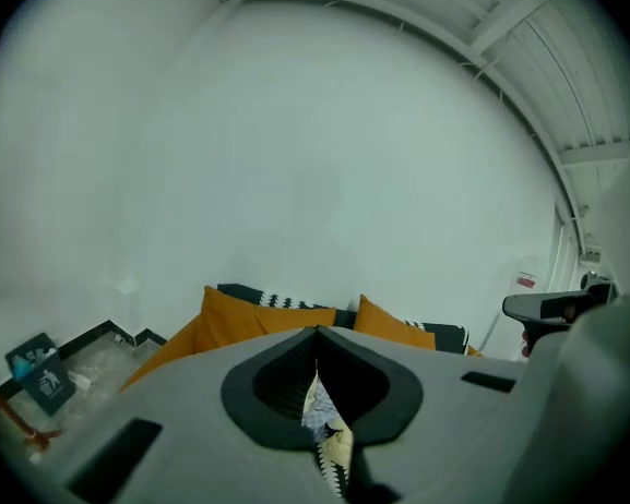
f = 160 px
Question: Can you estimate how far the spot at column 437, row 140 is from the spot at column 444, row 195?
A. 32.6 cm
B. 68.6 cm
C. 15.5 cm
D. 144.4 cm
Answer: A

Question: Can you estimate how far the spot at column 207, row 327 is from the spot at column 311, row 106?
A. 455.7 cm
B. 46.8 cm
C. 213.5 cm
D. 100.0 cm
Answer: D

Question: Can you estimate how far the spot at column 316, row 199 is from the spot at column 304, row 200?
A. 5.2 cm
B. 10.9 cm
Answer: A

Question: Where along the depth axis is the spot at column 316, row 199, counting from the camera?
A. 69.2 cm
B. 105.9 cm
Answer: A

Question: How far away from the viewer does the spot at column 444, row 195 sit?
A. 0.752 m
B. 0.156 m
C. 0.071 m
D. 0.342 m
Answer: A

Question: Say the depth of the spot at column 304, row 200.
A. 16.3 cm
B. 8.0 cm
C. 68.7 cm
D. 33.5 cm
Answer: C

